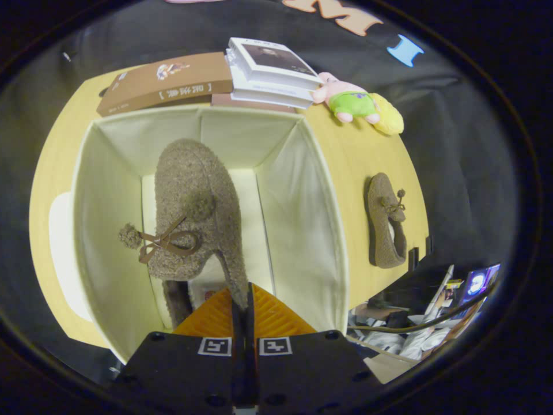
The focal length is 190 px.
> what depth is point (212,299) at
Depth: 107 millimetres.
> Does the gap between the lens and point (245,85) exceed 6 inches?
Yes.
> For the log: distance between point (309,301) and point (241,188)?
Somewhere around 211 millimetres.
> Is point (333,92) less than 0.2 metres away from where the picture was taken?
No.
